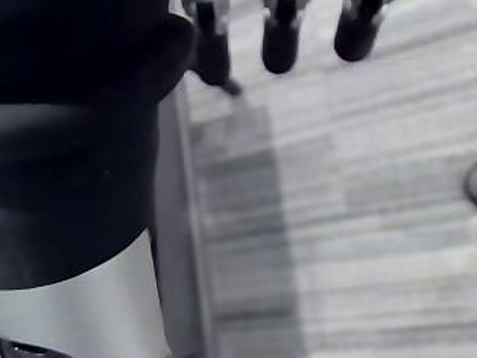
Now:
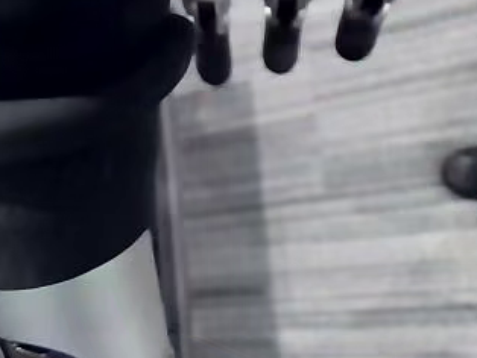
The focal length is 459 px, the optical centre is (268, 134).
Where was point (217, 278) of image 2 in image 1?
[245, 301]
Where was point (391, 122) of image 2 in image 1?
[409, 138]
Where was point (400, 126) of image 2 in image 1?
[418, 142]
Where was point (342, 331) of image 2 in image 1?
[372, 351]
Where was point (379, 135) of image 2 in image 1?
[398, 152]
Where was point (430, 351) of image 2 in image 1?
out of view
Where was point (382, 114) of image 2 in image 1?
[399, 131]
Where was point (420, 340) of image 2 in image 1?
out of view
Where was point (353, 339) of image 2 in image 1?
out of view
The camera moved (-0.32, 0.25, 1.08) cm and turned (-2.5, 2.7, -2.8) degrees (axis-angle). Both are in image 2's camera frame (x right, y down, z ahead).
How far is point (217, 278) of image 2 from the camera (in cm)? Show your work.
Same point in image 1: (245, 301)
Lens distortion: small
Corrected for the turn = (245, 301) rotated by (2.5, -2.7, 2.8) degrees = (216, 277)
Parallax in x = 216 - 217 = -1 px, too small to triangulate
Depth ~ 62.9 cm
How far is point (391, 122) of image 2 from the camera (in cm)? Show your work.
Same point in image 1: (409, 138)
Lens distortion: small
Corrected for the turn = (409, 138) rotated by (2.5, -2.7, 2.8) degrees = (386, 124)
Parallax in x = 386 - 391 = -5 px, too small to triangulate
Depth ~ 57.0 cm
